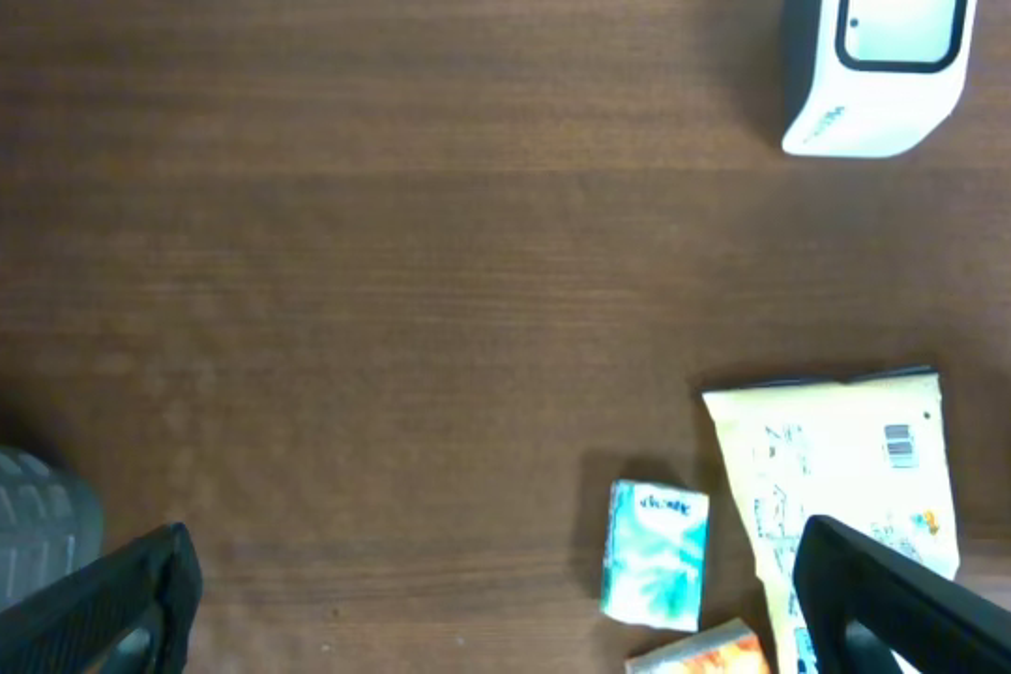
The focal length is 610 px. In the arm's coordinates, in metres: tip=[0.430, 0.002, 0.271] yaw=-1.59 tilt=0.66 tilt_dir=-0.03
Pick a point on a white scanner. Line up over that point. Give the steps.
White scanner: pixel (877, 53)
Spot straight below the gripper: (494, 486)
Error right in the image ~ 0.220 m
Error up in the image ~ 0.250 m
Image right, in the arm's axes = (cos(yaw), sin(yaw)) = (cos(-1.59), sin(-1.59)) = (-0.019, -1.000)
Image up, in the arm's axes = (-sin(yaw), cos(yaw)) = (1.000, -0.019)
Move = error right * image right + error up * image up = 0.220 * (-0.019, -1.000) + 0.250 * (1.000, -0.019) = (0.246, -0.225) m
Goal = tip + move = (0.430, 0.002) + (0.246, -0.225) = (0.676, -0.223) m
Length of the move = sqrt(0.246**2 + (-0.225)**2) = 0.333 m
Lined up to begin with (within 0.02 m)? 0.333 >= 0.02, so no
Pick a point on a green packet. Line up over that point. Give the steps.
Green packet: pixel (652, 590)
Spot straight below the gripper: (494, 486)
Error right in the image ~ 0.089 m
Error up in the image ~ -0.055 m
Image right, in the arm's axes = (cos(yaw), sin(yaw)) = (cos(-1.59), sin(-1.59)) = (-0.019, -1.000)
Image up, in the arm's axes = (-sin(yaw), cos(yaw)) = (1.000, -0.019)
Move = error right * image right + error up * image up = 0.089 * (-0.019, -1.000) + (-0.055) * (1.000, -0.019) = (-0.057, -0.088) m
Goal = tip + move = (0.430, 0.002) + (-0.057, -0.088) = (0.373, -0.086) m
Length of the move = sqrt((-0.057)**2 + (-0.088)**2) = 0.105 m
Lined up to begin with (within 0.02 m)? 0.105 >= 0.02, so no
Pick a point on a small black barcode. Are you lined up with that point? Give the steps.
Small black barcode: pixel (901, 442)
Spot straight below the gripper: (494, 486)
Error right in the image ~ 0.235 m
Error up in the image ~ 0.028 m
Image right, in the arm's axes = (cos(yaw), sin(yaw)) = (cos(-1.59), sin(-1.59)) = (-0.019, -1.000)
Image up, in the arm's axes = (-sin(yaw), cos(yaw)) = (1.000, -0.019)
Move = error right * image right + error up * image up = 0.235 * (-0.019, -1.000) + 0.028 * (1.000, -0.019) = (0.024, -0.236) m
Goal = tip + move = (0.430, 0.002) + (0.024, -0.236) = (0.454, -0.234) m
Length of the move = sqrt(0.024**2 + (-0.236)**2) = 0.237 m
Lined up (within 0.02 m)? 0.237 >= 0.02, so no
